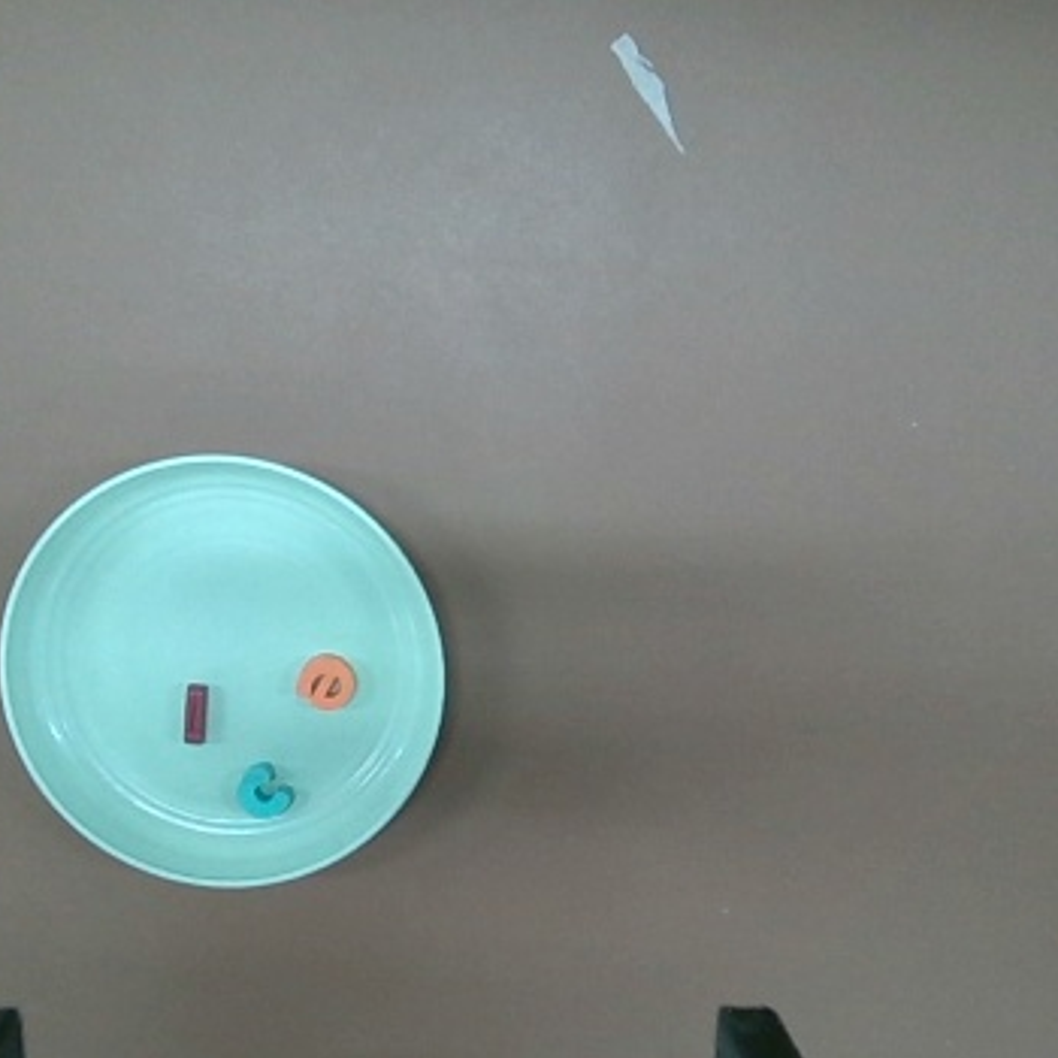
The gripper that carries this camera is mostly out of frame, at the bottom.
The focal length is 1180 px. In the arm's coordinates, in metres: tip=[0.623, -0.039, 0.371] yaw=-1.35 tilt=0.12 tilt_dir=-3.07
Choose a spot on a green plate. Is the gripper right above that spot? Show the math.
Green plate: pixel (122, 609)
Where the gripper would land: (439, 553)
Offset right in the picture ~ -0.145 m
Offset up in the picture ~ -0.022 m
Picture right, in the arm's axes = (cos(yaw), sin(yaw)) = (cos(-1.35), sin(-1.35)) = (0.219, -0.976)
Picture up, in the arm's axes = (-sin(yaw), cos(yaw)) = (0.976, 0.219)
Move = offset right * picture right + offset up * picture up = -0.145 * (0.219, -0.976) + (-0.022) * (0.976, 0.219) = (-0.053, 0.137) m
Goal = tip + move = (0.623, -0.039) + (-0.053, 0.137) = (0.570, 0.098) m
Length of the move = sqrt((-0.053)**2 + 0.137**2) = 0.147 m
Lined up (within 0.02 m)? 0.147 >= 0.02, so no
